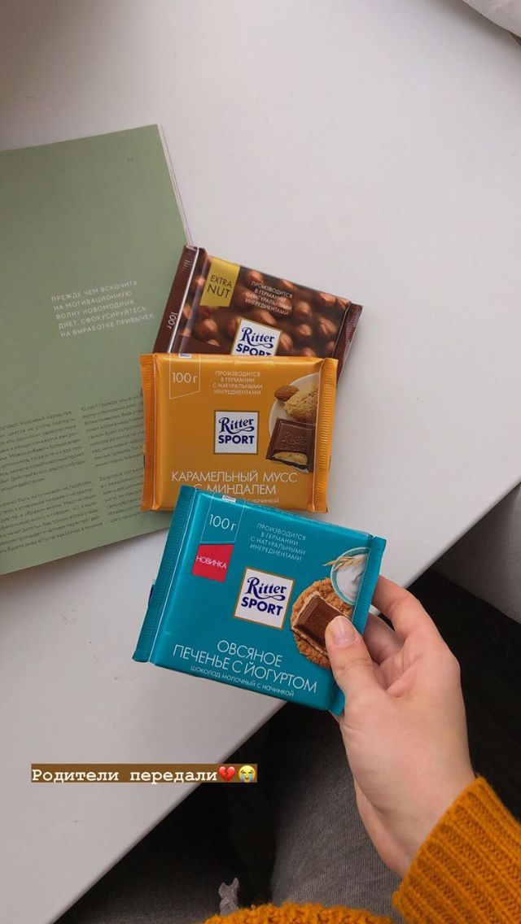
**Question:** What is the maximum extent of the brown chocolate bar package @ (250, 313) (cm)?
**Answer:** 11 cm.

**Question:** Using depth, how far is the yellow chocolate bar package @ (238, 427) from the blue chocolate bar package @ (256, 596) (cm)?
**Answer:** 11 cm.

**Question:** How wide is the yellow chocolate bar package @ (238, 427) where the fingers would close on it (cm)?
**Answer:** 11 cm.

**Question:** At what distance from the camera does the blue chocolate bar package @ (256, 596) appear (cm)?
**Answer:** 53 cm.

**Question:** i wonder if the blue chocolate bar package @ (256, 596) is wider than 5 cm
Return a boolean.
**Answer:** True

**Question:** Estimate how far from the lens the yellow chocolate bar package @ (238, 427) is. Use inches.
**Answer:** 23 in.

